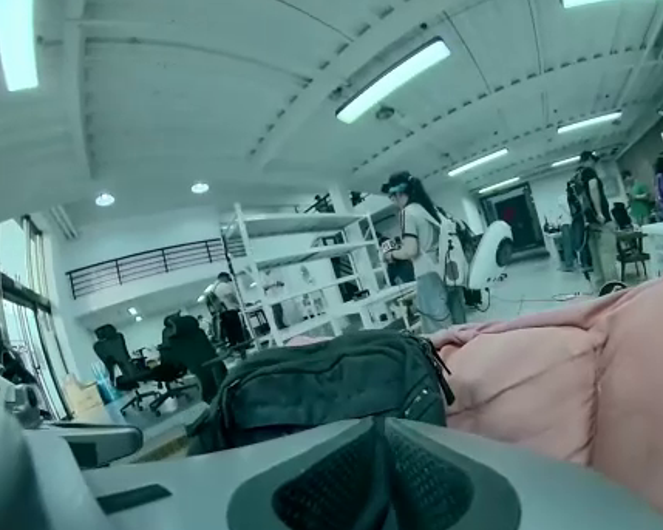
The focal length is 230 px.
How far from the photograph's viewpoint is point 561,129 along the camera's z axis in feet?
8.689

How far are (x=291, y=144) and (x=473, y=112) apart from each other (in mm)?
2689

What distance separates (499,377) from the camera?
18.9cm

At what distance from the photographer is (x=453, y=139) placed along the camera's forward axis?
371.6 centimetres

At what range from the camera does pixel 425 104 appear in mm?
2737

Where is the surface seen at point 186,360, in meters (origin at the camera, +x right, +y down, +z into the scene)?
(-1.286, 0.759, 1.823)

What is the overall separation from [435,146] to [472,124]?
0.767 meters

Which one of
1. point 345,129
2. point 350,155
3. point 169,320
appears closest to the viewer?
point 169,320

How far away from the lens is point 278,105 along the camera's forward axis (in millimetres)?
2389

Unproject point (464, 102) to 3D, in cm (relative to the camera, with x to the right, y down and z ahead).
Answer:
(170.4, -238.4, 271.4)

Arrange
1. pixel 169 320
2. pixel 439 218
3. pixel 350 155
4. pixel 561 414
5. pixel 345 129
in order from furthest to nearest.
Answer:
pixel 350 155 → pixel 345 129 → pixel 169 320 → pixel 439 218 → pixel 561 414

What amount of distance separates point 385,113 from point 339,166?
6.100ft

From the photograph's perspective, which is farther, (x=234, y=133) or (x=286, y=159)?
(x=286, y=159)

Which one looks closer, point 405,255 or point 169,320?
point 405,255

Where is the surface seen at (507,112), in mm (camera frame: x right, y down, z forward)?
(2615, -2632, 2857)

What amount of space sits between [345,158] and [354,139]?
1.677 ft

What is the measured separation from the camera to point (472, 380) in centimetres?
21.1

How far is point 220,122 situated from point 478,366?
3.038 m

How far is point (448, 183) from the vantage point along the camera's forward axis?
516.8 centimetres

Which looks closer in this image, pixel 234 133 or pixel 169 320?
pixel 169 320

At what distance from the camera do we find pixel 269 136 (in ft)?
9.241

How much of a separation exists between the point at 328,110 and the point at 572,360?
3165 millimetres

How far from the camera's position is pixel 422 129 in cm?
331.3
